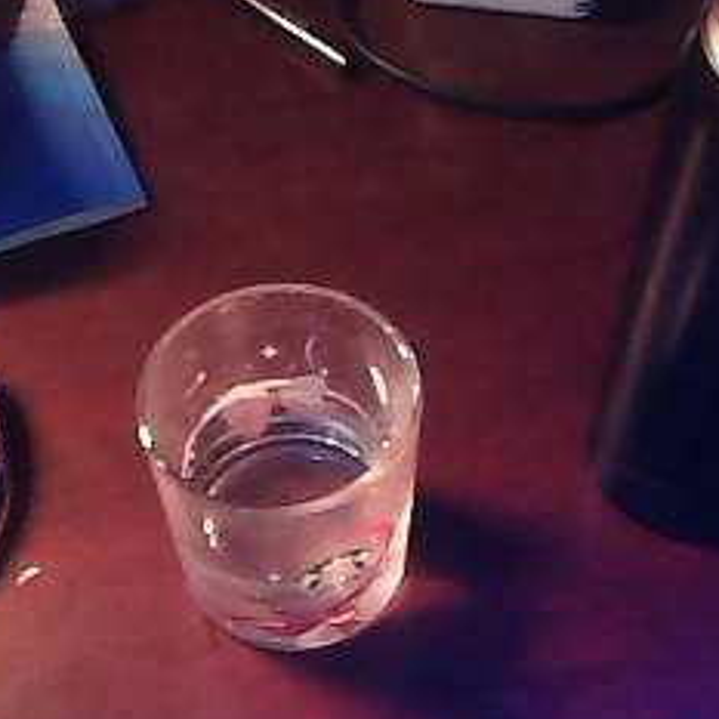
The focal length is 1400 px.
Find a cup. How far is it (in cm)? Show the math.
Position in the image: (282, 390)
Opposite edges: (259, 642), (288, 285)
Apparent span = √((288 − 259)² + (642 − 285)²) = 358 px
Physical span ≈ 11.0 cm
Depth = focal length × physical span ÷ apparent span = 1400 × 11.0 ÷ 358 = 43.0 cm
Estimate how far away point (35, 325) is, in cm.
51.2
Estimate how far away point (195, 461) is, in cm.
42.1
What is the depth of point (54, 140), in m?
0.546
